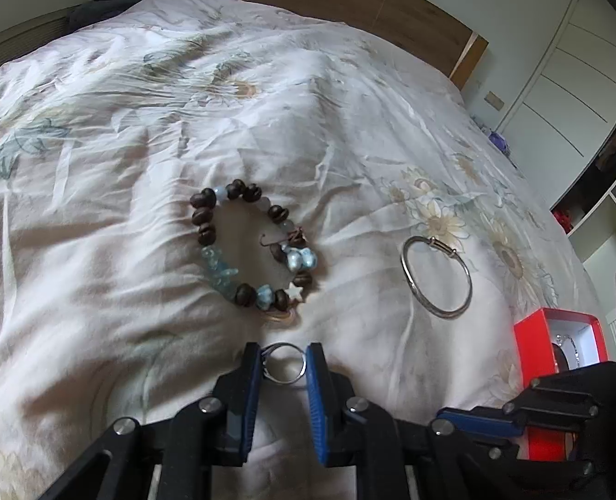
point [66, 276] camera depth	8.6 centimetres
point [458, 438] distance from viewpoint	5.7 centimetres
depth at point [528, 281]	25.2 centimetres
point [284, 442]/point [183, 196] closer to camera	point [284, 442]
point [286, 392] camera range	11.3 centimetres
